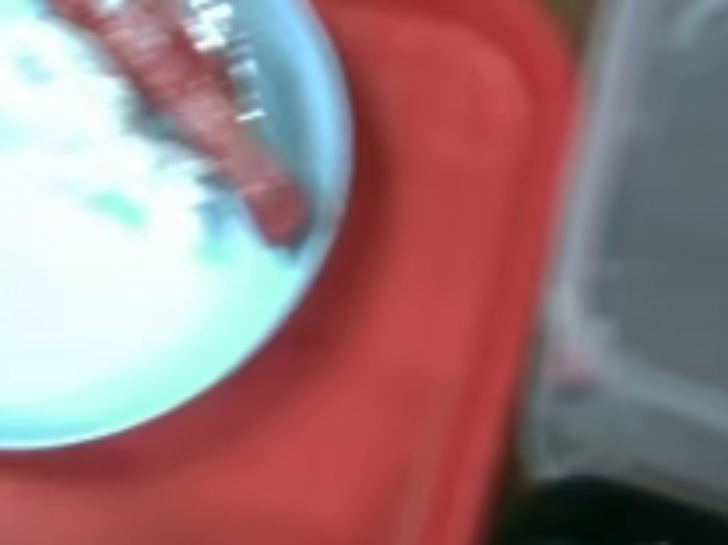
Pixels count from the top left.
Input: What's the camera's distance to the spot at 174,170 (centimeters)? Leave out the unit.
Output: 33.8
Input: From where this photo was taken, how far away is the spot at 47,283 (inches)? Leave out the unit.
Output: 13.3
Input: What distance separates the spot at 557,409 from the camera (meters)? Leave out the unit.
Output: 0.314
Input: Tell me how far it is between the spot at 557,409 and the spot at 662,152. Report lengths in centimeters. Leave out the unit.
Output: 9.0
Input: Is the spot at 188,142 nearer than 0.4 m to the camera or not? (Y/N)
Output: Y
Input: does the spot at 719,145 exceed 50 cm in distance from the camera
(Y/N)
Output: N
